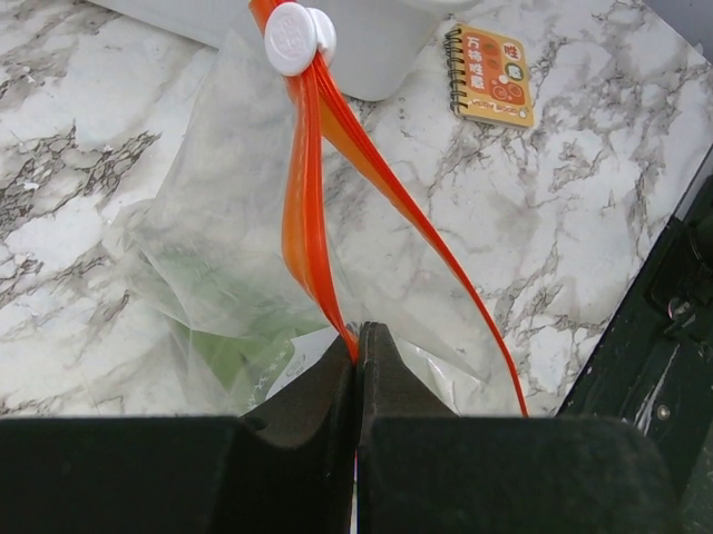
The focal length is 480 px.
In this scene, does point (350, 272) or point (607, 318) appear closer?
point (350, 272)

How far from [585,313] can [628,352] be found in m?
0.052

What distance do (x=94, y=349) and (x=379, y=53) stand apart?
0.283 meters

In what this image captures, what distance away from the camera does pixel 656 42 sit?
55.6 centimetres

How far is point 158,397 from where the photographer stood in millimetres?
317

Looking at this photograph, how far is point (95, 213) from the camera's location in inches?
13.60

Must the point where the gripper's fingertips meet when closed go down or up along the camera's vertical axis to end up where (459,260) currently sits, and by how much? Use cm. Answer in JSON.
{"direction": "up", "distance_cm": 2.5}

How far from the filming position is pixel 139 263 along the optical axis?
0.338 m

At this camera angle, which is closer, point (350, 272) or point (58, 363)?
point (58, 363)

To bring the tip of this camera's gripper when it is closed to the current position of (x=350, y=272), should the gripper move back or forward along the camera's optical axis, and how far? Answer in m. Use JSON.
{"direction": "forward", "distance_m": 0.225}

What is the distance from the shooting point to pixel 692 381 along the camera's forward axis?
411 mm

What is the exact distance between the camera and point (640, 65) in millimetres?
536

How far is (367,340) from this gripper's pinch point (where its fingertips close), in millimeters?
24

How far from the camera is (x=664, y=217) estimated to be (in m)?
0.469

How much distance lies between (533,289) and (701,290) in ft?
0.581

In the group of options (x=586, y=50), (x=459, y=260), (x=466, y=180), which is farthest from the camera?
(x=586, y=50)

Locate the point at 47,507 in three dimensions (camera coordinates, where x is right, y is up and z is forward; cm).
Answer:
(-2.0, -1.5, 3.2)

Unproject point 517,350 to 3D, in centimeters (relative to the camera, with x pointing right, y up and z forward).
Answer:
(13.1, -6.9, 38.5)

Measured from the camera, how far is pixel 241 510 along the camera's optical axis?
38 mm

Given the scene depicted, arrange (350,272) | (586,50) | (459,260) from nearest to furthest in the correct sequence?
(350,272), (459,260), (586,50)

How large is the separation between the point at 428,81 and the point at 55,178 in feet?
1.039

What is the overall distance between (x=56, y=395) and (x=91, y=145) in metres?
0.176

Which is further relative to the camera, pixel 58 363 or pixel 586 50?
pixel 586 50

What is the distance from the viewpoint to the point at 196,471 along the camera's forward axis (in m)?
0.033

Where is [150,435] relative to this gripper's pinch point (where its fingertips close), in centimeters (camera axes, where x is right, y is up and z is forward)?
(-1.7, 0.9, -11.5)

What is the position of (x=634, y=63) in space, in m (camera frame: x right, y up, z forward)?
(0.319, 0.234, 0.534)

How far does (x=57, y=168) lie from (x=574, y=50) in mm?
507
